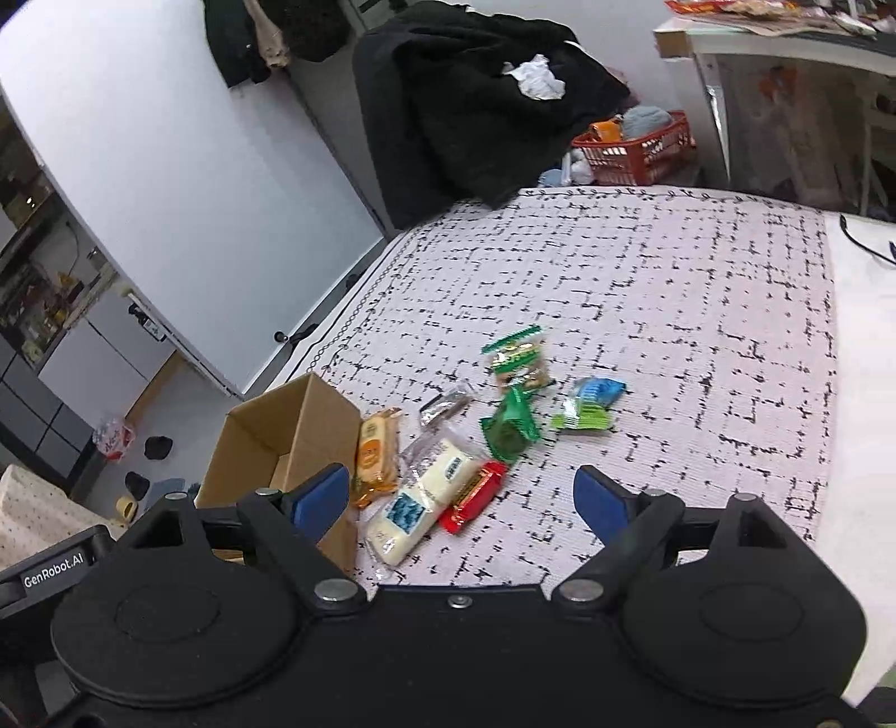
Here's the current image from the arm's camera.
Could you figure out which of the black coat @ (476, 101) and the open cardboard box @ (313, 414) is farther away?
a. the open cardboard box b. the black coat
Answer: b
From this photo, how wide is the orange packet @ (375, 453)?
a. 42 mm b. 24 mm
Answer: a
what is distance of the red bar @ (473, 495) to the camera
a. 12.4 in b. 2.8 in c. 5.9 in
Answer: a
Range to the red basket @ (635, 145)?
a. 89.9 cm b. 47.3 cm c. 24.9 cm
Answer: b
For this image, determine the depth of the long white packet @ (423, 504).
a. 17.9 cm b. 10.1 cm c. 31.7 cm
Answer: c
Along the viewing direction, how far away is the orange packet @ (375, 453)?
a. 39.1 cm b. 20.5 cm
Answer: a
